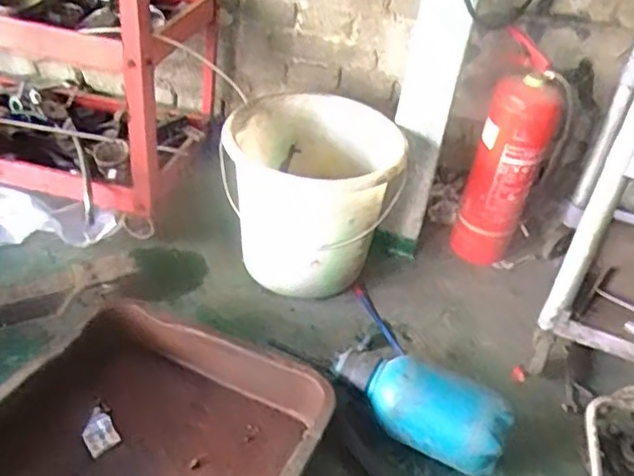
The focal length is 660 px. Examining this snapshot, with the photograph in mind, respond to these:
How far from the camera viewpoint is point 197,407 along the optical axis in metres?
1.011

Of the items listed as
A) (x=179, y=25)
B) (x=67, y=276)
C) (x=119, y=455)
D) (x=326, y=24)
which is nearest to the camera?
(x=119, y=455)

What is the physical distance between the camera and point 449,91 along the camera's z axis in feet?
4.012

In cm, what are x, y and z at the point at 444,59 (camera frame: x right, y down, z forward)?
(22.9, -32.0, 118.8)

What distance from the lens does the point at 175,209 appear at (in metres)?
1.381

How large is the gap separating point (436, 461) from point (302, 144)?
2.100 feet

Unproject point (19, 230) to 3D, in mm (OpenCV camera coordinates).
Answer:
(-589, -15, 1312)

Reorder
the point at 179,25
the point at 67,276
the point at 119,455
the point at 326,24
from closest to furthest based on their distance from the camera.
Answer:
the point at 119,455, the point at 67,276, the point at 179,25, the point at 326,24

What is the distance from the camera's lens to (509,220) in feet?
4.509

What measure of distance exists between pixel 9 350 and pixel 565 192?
45.04 inches

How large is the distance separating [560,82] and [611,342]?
465 millimetres

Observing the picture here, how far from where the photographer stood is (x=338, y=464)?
987mm

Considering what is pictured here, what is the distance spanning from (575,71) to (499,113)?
0.234 meters

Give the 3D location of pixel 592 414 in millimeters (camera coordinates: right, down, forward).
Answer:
(426, 273, 1023)

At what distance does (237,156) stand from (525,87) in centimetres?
54.3

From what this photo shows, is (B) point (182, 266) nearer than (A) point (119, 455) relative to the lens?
No

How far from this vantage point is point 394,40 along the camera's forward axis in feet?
4.608

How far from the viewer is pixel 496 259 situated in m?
1.438

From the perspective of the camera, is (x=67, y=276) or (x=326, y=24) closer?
(x=67, y=276)

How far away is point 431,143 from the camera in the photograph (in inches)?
49.67

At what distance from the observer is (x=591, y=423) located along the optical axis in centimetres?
102.2

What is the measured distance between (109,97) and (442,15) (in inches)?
32.03
